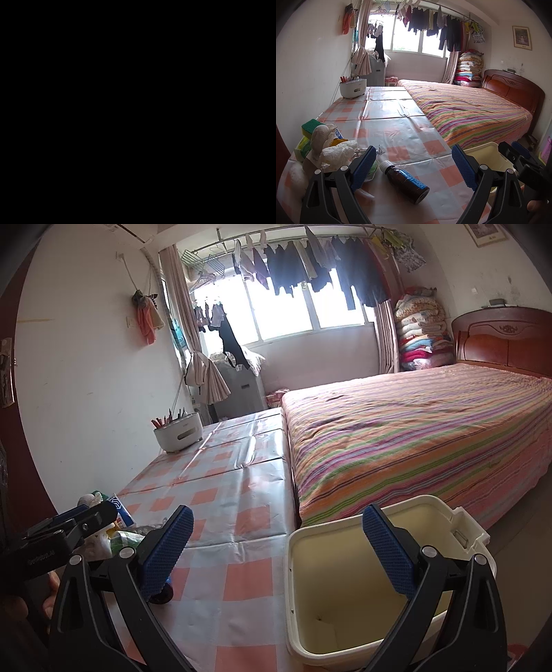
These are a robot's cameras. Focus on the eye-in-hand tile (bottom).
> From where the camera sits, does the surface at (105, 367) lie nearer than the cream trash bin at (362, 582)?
No.
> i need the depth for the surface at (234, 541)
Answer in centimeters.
26.9 centimeters.
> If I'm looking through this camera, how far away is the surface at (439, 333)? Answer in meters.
1.628 meters.
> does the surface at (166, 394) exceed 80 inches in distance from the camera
No.
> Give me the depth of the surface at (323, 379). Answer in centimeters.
268.6 centimeters.
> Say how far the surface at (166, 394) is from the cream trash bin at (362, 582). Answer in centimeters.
151.9 centimeters.
